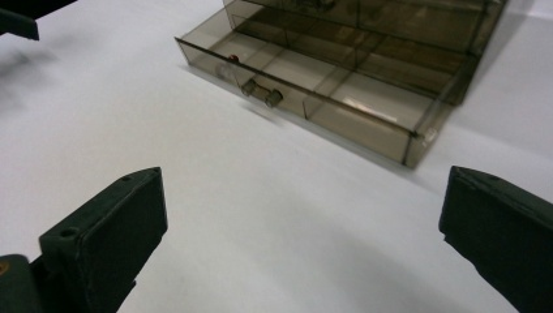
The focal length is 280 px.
[request] Straight-line distance, the small knob near (274, 98) to the spot at pixel (440, 131) in millimeters?
[reply] 110 millimetres
[request] Straight-line distance, the drawer near (339, 91) to the spot at pixel (398, 204) in millimeters?
[reply] 100 millimetres
[request] Straight-line distance, the spot at pixel (423, 64) to the spot at pixel (221, 95) in millimeters?
[reply] 155 millimetres
[request] Straight-line distance, the spot at pixel (224, 120) to the spot at pixel (110, 51) in millimeters?
[reply] 221 millimetres
[request] Depth of the drawer near (339, 91) from the viewer in millimeters?
[reply] 217 millimetres
